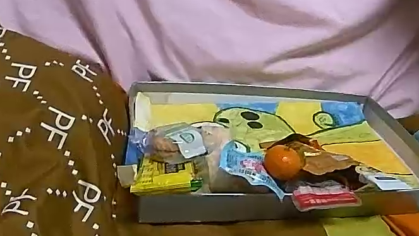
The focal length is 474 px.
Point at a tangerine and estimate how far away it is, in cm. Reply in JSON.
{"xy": [284, 160], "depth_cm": 43.3}
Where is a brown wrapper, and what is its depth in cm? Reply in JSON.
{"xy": [332, 163], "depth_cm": 43.2}
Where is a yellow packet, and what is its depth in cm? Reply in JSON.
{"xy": [161, 179], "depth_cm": 40.3}
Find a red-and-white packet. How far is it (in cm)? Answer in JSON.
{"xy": [322, 199], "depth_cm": 40.4}
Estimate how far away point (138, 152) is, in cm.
46.1
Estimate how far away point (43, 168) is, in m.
0.391
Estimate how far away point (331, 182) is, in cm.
43.2
